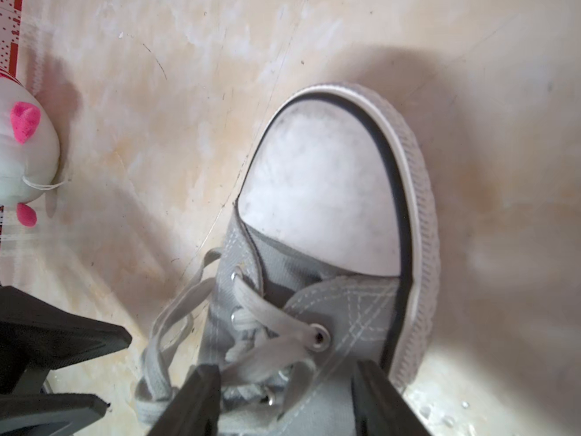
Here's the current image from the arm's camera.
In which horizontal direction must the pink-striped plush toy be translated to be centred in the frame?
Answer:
right
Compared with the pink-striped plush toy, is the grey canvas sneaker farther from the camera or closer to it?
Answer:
closer
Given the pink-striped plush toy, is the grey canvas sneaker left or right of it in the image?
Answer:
right
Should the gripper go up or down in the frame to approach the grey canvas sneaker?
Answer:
up
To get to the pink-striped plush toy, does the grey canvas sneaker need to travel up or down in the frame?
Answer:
up
